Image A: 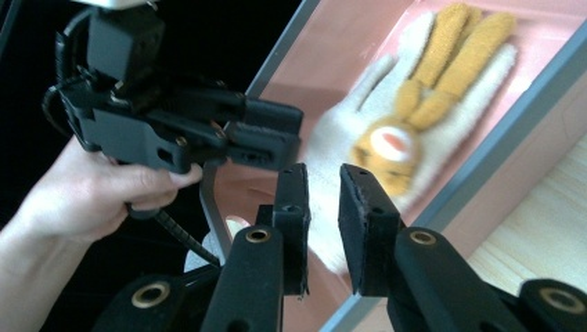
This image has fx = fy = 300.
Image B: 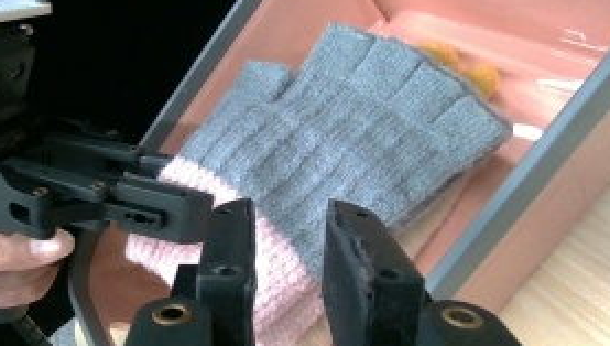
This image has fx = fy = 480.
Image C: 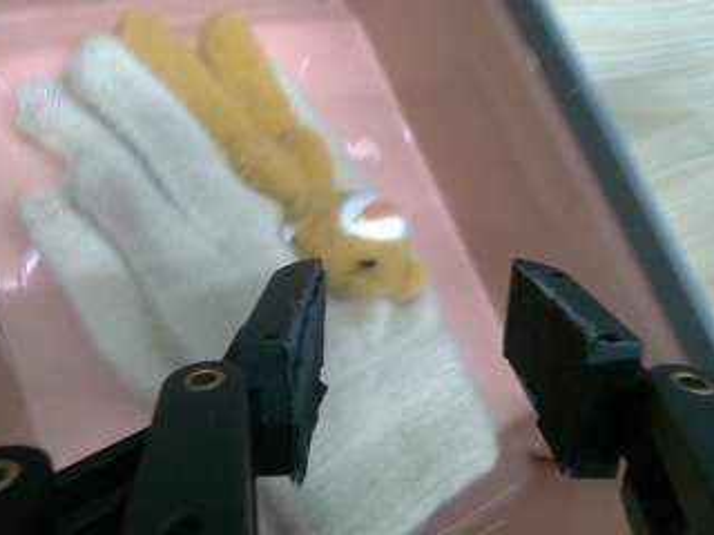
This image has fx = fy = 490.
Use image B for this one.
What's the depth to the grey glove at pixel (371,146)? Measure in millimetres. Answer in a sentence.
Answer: The camera depth at the grey glove at pixel (371,146) is 222 mm.
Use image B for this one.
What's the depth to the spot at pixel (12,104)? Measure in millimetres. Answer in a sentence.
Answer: The camera sees the spot at pixel (12,104) at a depth of 214 mm.
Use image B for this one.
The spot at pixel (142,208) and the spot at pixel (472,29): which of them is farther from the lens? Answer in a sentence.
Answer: Seen from the camera, of the spot at pixel (142,208) and the spot at pixel (472,29) the further one is the spot at pixel (472,29).
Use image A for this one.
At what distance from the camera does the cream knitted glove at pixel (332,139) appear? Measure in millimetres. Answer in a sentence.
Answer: The camera depth at the cream knitted glove at pixel (332,139) is 223 mm.
